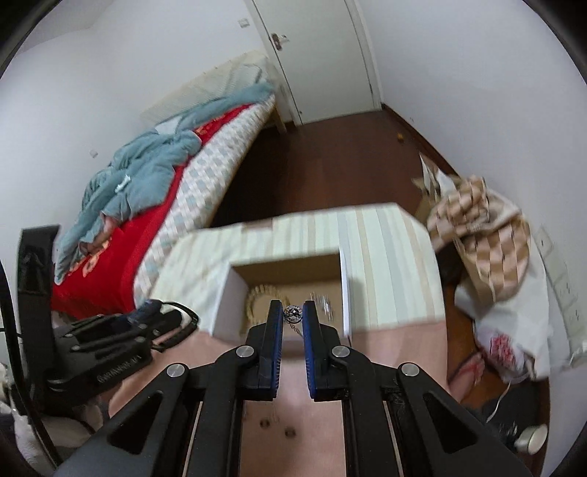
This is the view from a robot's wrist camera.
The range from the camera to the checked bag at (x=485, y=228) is 0.50 m.
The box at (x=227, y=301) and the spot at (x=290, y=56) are 2.24 m apart.
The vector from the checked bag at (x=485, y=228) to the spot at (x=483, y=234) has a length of 0.04 m.
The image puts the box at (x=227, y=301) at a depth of 0.32 m.
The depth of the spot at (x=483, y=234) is 0.53 m.
